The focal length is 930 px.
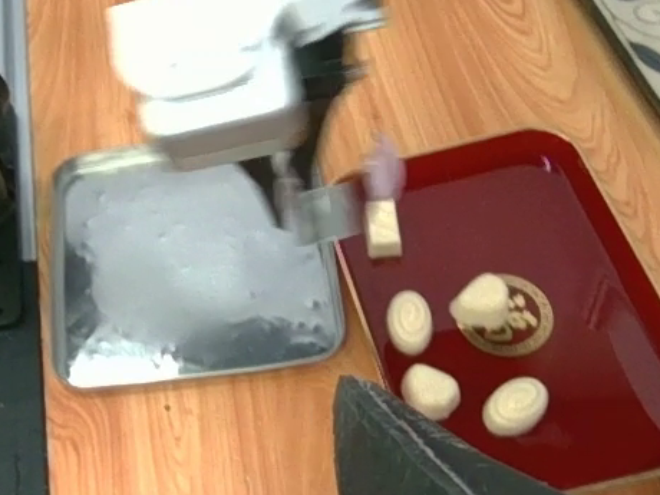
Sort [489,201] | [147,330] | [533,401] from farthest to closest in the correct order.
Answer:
[489,201], [147,330], [533,401]

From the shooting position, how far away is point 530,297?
1.954 feet

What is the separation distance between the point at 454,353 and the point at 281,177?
0.230 metres

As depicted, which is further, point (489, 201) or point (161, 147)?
point (489, 201)

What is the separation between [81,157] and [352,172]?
0.198m

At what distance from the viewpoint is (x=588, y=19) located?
0.726 m

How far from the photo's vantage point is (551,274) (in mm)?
606

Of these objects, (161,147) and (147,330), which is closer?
(161,147)

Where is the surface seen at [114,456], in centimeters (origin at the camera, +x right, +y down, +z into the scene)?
(-13.0, 12.6, 54.0)

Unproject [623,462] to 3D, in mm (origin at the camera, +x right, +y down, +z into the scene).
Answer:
(154, 117, 539)

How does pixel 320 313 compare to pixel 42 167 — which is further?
pixel 42 167

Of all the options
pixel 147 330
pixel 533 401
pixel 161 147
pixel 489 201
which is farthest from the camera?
pixel 489 201

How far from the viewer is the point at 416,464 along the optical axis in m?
0.106

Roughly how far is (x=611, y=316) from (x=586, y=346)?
2.6cm

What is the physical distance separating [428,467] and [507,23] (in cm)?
65.9

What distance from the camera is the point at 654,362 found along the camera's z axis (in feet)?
1.879

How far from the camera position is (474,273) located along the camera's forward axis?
0.606 meters

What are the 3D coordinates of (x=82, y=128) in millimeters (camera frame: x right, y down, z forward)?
(-186, -90, 680)

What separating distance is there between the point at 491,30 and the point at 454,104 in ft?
0.248

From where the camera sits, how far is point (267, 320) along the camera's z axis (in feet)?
1.930

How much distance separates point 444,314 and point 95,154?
0.272 m

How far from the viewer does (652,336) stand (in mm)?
579

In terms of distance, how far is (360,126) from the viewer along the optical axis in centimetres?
67.5
